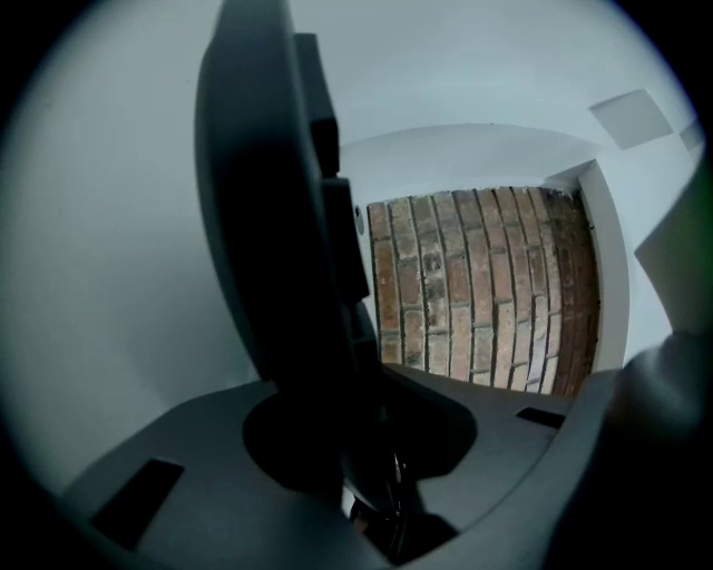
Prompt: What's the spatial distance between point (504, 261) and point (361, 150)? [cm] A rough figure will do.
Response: 48cm

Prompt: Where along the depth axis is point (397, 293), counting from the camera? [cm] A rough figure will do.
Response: 48cm

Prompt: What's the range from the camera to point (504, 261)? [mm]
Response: 403mm

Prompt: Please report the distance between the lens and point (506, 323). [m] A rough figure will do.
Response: 0.40m

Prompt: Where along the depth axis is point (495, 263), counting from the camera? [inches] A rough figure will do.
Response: 16in

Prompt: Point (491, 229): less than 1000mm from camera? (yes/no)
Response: Yes

